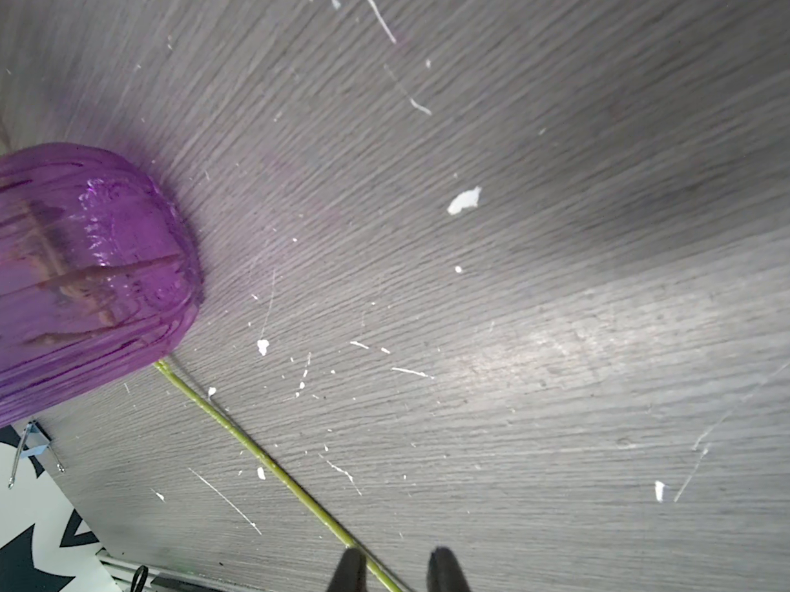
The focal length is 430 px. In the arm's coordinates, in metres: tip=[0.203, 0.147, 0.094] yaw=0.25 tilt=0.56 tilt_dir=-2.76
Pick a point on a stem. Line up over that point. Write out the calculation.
Stem: pixel (391, 584)
Spot straight below the gripper: (521, 363)
Error right in the image ≈ -0.054 m
Error up in the image ≈ -0.173 m
Image right, in the arm's axes = (cos(yaw), sin(yaw)) = (cos(0.25), sin(0.25)) = (0.969, 0.247)
Image up, in the arm's axes = (-sin(yaw), cos(yaw)) = (-0.247, 0.969)
Move = error right * image right + error up * image up = -0.054 * (0.969, 0.247) + (-0.173) * (-0.247, 0.969) = (-0.010, -0.181) m
Target = tip + move = (0.203, 0.147) + (-0.010, -0.181) = (0.193, -0.034) m
Distance to move = sqrt((-0.010)^2 + (-0.181)^2) = 0.181 m
Lined up before moving (within 0.02 m)? 0.181 >= 0.02, so no
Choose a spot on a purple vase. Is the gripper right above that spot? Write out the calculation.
Purple vase: pixel (8, 283)
Spot straight below the gripper: (521, 363)
Error right in the image ≈ -0.186 m
Error up in the image ≈ 0.015 m
Image right, in the arm's axes = (cos(yaw), sin(yaw)) = (cos(0.25), sin(0.25)) = (0.969, 0.247)
Image up, in the arm's axes = (-sin(yaw), cos(yaw)) = (-0.247, 0.969)
Move = error right * image right + error up * image up = -0.186 * (0.969, 0.247) + 0.015 * (-0.247, 0.969) = (-0.184, -0.031) m
Target = tip + move = (0.203, 0.147) + (-0.184, -0.031) = (0.019, 0.116) m
Distance to move = sqrt((-0.184)^2 + (-0.031)^2) = 0.187 m
Lined up (within 0.02 m)? 0.187 >= 0.02, so no
